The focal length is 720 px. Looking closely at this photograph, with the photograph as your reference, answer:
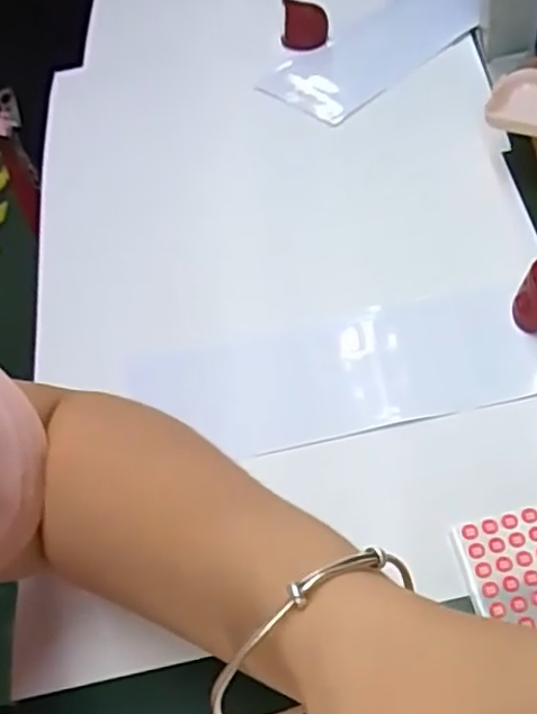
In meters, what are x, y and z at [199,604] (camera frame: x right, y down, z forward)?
(-0.020, 0.080, 0.228)

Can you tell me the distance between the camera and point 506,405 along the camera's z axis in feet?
1.214

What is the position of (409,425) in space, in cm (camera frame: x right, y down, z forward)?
(7.7, 3.9, 37.8)

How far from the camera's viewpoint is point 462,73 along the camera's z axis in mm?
600

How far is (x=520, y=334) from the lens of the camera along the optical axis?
0.400m

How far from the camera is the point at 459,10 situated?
62.7cm

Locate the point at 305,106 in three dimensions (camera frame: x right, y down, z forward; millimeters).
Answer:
(36, -179, 580)

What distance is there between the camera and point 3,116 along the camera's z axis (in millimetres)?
1136

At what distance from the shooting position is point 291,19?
630 millimetres

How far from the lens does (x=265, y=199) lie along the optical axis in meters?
0.614

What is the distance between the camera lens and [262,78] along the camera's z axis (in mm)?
622

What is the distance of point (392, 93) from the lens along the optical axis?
0.574 m
